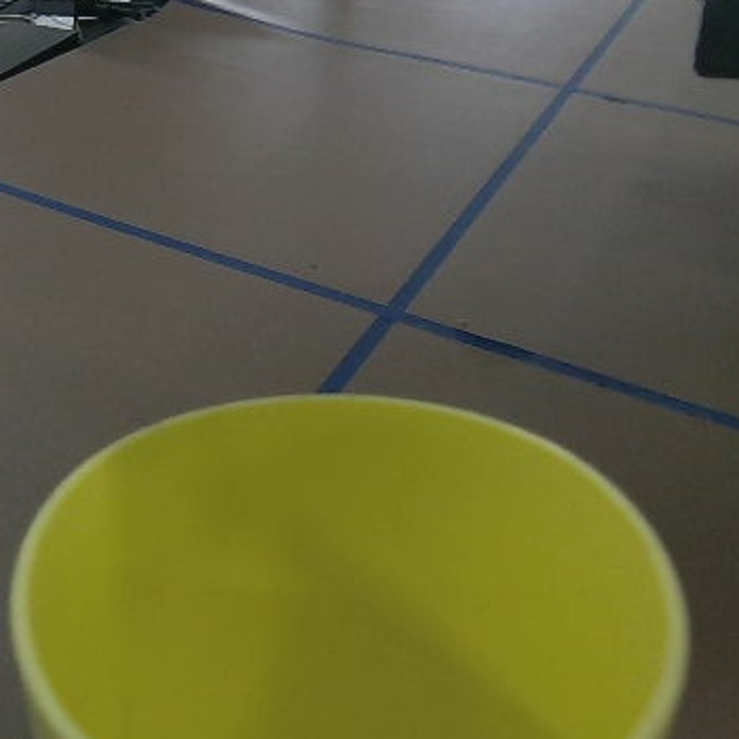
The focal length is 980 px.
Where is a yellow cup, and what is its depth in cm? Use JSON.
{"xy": [298, 579], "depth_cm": 16.3}
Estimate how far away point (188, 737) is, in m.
0.15
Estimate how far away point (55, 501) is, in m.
0.14
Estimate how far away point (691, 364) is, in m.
0.50
